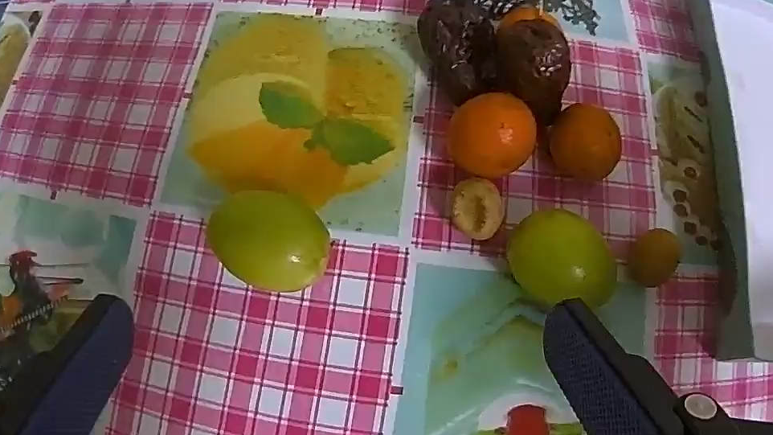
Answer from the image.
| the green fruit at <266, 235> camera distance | 7.2 in |
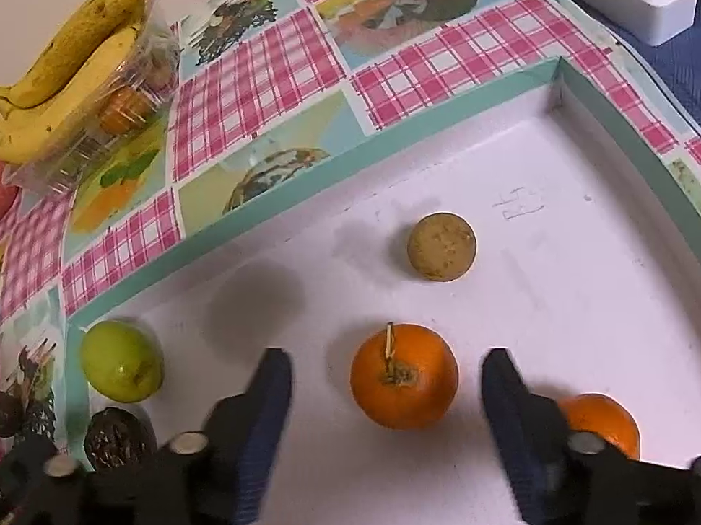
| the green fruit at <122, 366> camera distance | 6.8 in |
